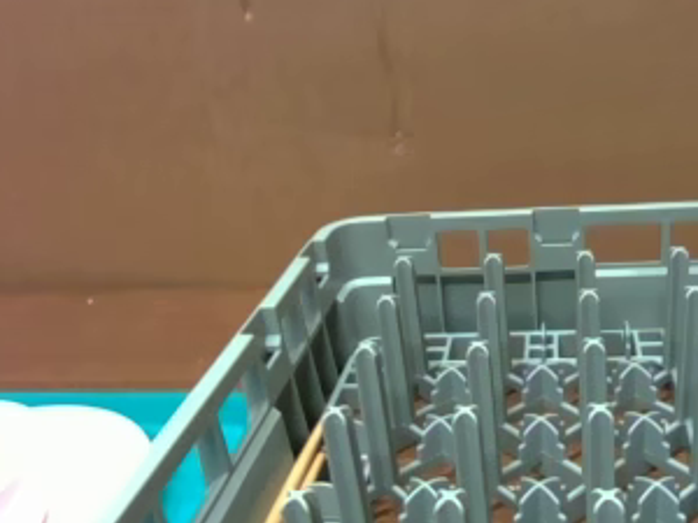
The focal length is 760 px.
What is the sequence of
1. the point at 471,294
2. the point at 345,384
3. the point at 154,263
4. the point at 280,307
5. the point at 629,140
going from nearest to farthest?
the point at 280,307 → the point at 345,384 → the point at 471,294 → the point at 629,140 → the point at 154,263

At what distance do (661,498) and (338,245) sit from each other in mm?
256

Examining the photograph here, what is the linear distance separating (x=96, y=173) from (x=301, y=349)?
1.128ft

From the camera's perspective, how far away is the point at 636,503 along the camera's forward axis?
0.315 m

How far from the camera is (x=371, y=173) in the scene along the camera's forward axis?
0.616 meters

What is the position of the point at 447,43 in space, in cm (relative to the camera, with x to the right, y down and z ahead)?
(7.4, -16.0, 56.0)

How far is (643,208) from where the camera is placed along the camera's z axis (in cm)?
44.3

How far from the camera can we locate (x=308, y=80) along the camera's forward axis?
602mm

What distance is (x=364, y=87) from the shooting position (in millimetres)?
591

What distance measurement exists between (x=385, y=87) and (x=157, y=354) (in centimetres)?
26.5

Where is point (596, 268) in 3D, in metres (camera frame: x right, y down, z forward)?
(0.160, 0.004, 0.471)

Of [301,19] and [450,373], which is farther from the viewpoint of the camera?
[301,19]

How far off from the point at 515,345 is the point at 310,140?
0.246 meters

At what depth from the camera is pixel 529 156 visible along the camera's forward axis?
0.574 meters

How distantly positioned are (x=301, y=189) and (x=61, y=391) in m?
0.233

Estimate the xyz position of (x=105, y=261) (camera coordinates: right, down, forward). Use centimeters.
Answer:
(-21.2, 0.2, 72.2)

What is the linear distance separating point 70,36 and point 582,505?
20.88 inches

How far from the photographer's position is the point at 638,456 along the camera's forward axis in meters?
0.356

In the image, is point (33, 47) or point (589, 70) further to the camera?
point (33, 47)

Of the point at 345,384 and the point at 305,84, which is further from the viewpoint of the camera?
the point at 305,84

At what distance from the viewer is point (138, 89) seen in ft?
2.119

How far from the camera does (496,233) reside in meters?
0.487

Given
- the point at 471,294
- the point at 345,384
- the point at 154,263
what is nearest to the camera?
the point at 345,384
